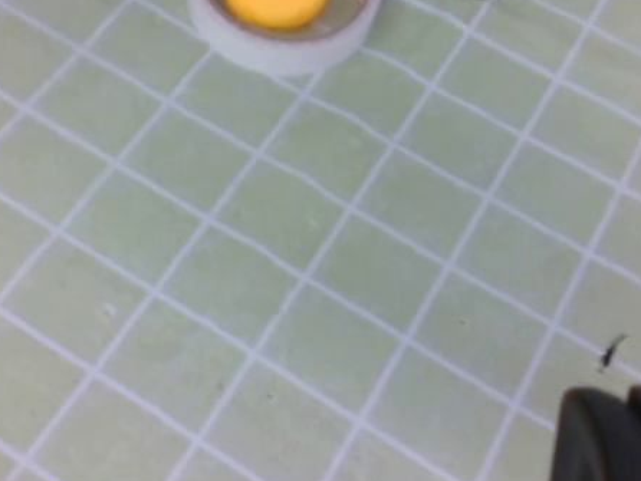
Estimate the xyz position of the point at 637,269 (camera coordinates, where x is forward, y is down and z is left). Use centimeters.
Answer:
(38.0, 1.2, -13.4)

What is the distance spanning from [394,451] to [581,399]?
22.4cm

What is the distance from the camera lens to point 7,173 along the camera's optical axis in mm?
355

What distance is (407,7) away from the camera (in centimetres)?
42.6

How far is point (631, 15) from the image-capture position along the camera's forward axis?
0.445 m

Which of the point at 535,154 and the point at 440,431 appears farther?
the point at 535,154

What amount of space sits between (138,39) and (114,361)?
0.153 meters

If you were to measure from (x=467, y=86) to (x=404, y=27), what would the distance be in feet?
0.140

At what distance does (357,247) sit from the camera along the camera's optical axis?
1.196 ft

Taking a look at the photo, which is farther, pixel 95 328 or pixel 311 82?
pixel 311 82

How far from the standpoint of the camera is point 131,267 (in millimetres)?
345

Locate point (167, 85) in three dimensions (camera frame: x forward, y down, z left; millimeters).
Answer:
(386, -70, 68)

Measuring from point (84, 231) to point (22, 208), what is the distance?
0.027 metres

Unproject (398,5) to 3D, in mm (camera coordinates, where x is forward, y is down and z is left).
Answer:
(426, -115, -38)

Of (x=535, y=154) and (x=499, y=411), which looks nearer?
(x=499, y=411)

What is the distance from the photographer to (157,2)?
40.5cm

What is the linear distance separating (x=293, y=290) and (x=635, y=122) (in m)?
0.186

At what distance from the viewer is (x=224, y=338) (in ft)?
1.109

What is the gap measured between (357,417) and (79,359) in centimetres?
10.7

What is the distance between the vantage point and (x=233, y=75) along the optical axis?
394 mm

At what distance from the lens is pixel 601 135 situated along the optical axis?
1.343 ft
